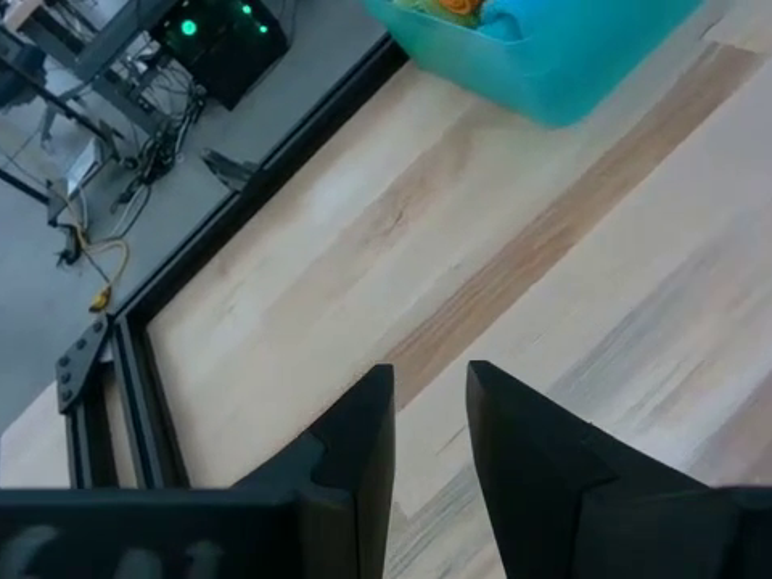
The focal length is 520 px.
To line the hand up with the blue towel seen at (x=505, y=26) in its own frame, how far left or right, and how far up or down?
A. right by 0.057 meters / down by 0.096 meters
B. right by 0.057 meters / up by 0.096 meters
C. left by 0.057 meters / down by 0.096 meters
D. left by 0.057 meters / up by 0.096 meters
B

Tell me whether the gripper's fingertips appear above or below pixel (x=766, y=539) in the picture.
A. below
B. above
B

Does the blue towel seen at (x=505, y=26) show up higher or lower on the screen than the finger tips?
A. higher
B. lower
A

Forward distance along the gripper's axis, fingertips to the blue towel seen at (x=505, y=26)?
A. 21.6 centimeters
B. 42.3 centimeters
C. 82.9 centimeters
A

